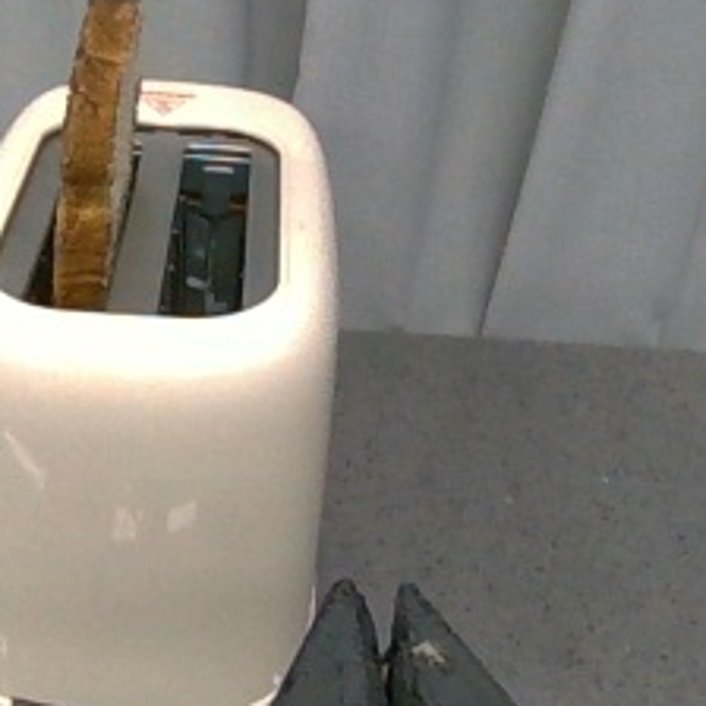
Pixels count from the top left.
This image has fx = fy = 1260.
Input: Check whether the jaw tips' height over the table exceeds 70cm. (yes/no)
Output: no
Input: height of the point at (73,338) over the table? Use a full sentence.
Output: Measured up from the table, the point at (73,338) is at 16.0cm.
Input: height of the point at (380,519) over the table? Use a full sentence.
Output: The point at (380,519) is 0.0cm above the table.
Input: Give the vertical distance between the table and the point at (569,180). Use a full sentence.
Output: The point at (569,180) is 9.7cm above the table.
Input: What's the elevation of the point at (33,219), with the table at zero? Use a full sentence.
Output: The point at (33,219) is 16.2cm above the table.
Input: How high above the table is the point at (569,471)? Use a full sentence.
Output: Relative to the table, the height of the point at (569,471) is 0.0cm.
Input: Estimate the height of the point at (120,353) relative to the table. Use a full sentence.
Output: Relative to the table, the height of the point at (120,353) is 15.8cm.
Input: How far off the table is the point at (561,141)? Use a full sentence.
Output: Measured up from the table, the point at (561,141) is at 11.9cm.
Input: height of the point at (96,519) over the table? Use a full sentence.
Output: The point at (96,519) is 10.4cm above the table.
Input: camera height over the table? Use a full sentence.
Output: The lens's height over the table is 35.0cm.
